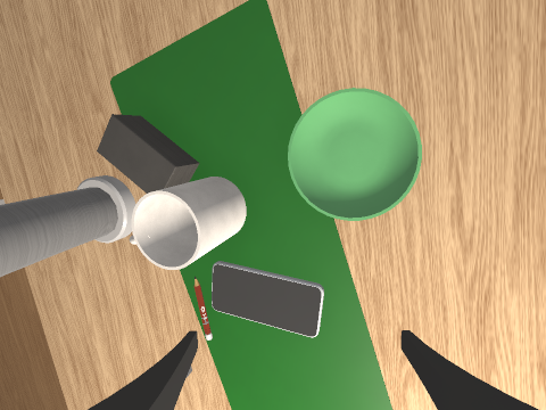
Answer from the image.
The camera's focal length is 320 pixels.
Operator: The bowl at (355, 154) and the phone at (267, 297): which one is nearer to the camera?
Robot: the bowl
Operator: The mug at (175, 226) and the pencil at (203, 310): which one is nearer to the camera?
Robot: the mug
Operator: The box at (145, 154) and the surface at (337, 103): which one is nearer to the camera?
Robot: the surface at (337, 103)
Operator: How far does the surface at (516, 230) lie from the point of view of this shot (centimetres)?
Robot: 28.6 centimetres
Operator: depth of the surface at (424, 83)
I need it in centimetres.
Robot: 28.6 centimetres
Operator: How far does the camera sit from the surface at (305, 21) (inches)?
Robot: 12.2 inches
